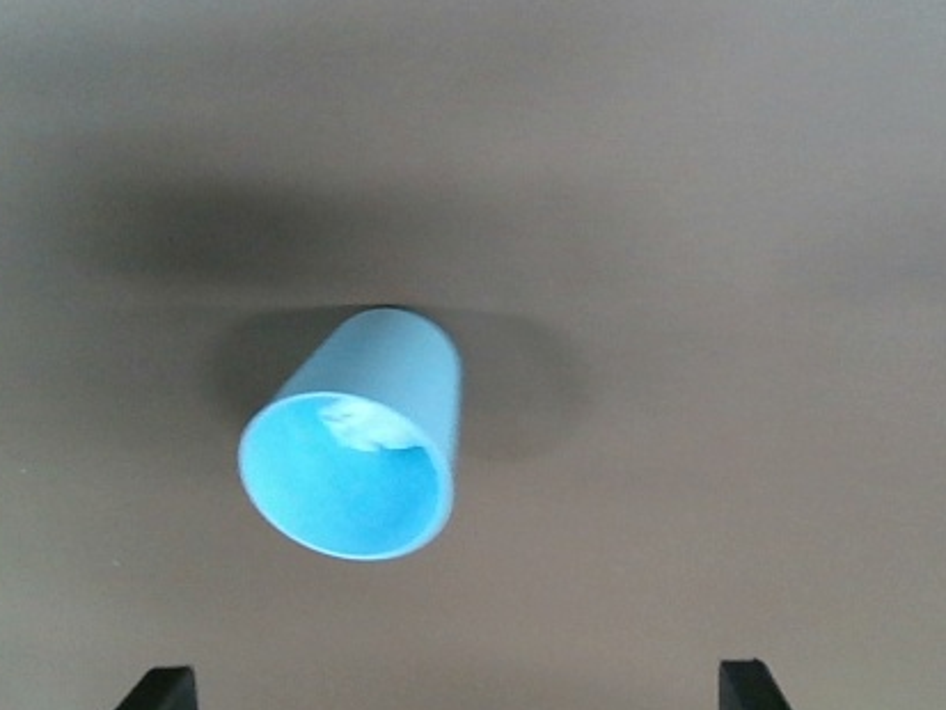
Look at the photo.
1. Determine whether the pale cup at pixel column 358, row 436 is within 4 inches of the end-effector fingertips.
No.
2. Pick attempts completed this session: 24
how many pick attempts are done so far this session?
24 pick attempts
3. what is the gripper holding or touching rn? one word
Nothing
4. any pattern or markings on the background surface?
No, mostly plain
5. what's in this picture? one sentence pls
A light blue cup with something white inside it sits on a grey-brown surface, with two dark gripper tips at the bottom edge.
